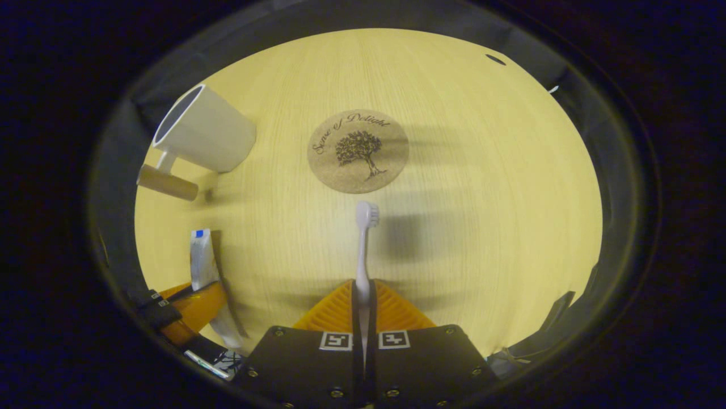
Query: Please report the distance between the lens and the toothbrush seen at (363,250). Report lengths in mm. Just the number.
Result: 149
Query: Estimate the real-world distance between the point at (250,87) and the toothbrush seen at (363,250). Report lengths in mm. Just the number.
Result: 321
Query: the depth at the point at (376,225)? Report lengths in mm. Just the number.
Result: 152
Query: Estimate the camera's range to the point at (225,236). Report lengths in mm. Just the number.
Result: 160
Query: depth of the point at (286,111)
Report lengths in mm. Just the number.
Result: 174
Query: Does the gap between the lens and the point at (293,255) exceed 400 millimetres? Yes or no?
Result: no
